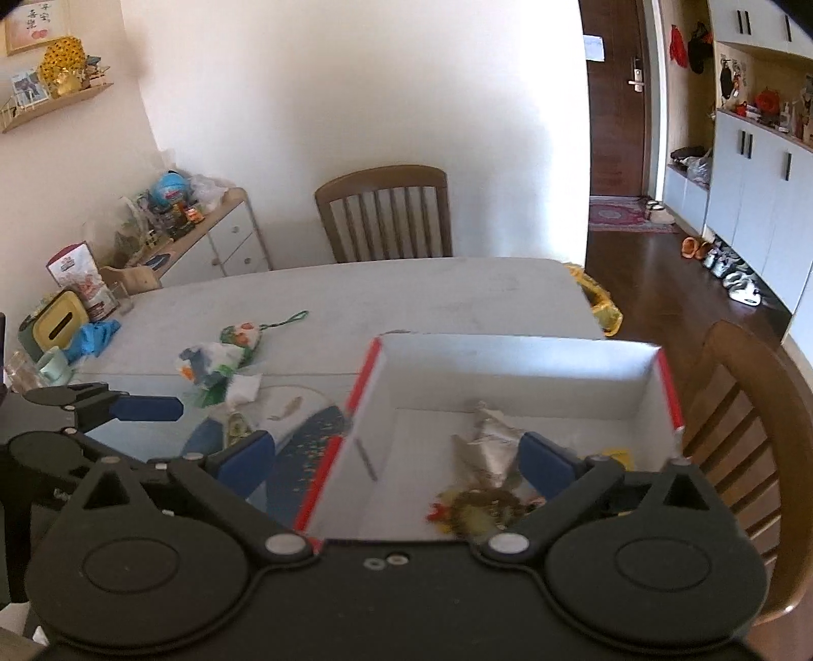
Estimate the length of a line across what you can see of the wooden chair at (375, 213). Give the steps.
Physical size ≈ 44.6 cm
Edges: (319, 217), (450, 209)
Apparent size = sqrt((450 - 319)^2 + (217 - 209)^2) = 131 px
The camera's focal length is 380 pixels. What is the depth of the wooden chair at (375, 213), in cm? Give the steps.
Distance from the camera = focal length * physical size / apparent size = 380 * 44.6 / 131 = 129.4 cm
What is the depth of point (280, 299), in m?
0.681
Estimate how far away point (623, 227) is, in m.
2.210
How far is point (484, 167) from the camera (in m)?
1.178
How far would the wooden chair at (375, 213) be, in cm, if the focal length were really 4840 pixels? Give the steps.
Distance from the camera = focal length * physical size / apparent size = 4840 * 44.6 / 131 = 1647.8 cm
